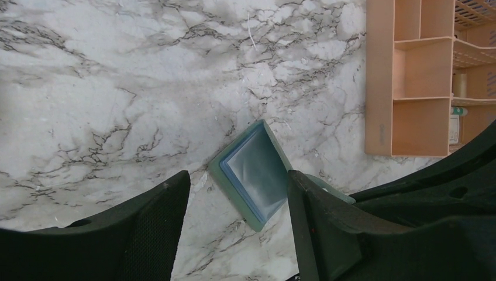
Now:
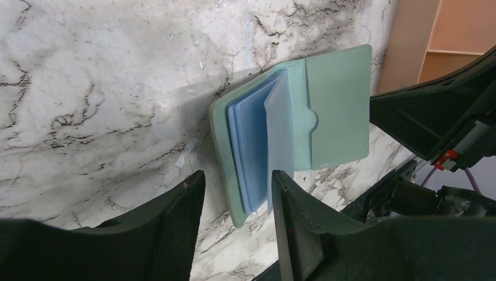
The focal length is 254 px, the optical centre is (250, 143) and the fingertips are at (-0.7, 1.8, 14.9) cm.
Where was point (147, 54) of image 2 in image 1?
[186, 113]
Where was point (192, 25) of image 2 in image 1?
[210, 97]
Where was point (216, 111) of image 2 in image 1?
[227, 145]
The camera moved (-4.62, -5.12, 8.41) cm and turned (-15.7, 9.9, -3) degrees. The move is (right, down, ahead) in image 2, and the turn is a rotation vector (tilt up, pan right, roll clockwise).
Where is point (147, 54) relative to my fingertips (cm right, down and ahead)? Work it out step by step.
Same point in image 1: (186, 113)
Lens distortion: small
With the camera's turn undone = (186, 113) rotated by (15.7, -9.9, 3) degrees = (133, 28)
Shift in y = 28 - 54 = -26 px
Pixels from centre = 28 - 143 = -115 px
Depth = (focal length * move down - pixels from centre * move ahead) / shift = (254 * (-5.12) - (-115) * 8.41) / (-26) = (-1300.48 - (-967.15)) / (-26) = -333.33 / (-26) = 12.8 cm
Right of the camera = (x - centre x) * depth / focal length = (147 - 250) * 12.8 / 254 = -5.2 cm
Down from the camera = (y - centre y) * depth / focal length = (54 - 143) * 12.8 / 254 = -4.5 cm
Offset = (right, down, depth) - fingertips = (-5.2, -4.5, 12.8) - (-0.7, 1.8, 14.9) = (-4.5, -6.3, -2.1) cm
Would closing now pinch that exact spot? no
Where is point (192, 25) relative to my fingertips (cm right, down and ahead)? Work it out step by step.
Same point in image 1: (210, 97)
Lens distortion: small
With the camera's turn undone = (210, 97) rotated by (15.7, -9.9, 3) degrees = (161, 11)
Shift in x = 161 - 192 = -31 px
Pixels from centre = 161 - 250 = -89 px
Depth = (focal length * move right - pixels from centre * move ahead) / shift = (254 * (-4.62) - (-89) * 8.41) / (-31) = (-1173.48 - (-748.49)) / (-31) = -424.99 / (-31) = 13.7 cm
Right of the camera = (x - centre x) * depth / focal length = (192 - 250) * 13.7 / 254 = -3.1 cm
Down from the camera = (y - centre y) * depth / focal length = (25 - 143) * 13.7 / 254 = -6.4 cm
Offset = (right, down, depth) - fingertips = (-3.1, -6.4, 13.7) - (-0.7, 1.8, 14.9) = (-2.4, -8.2, -1.2) cm
Would closing now pinch that exact spot? no
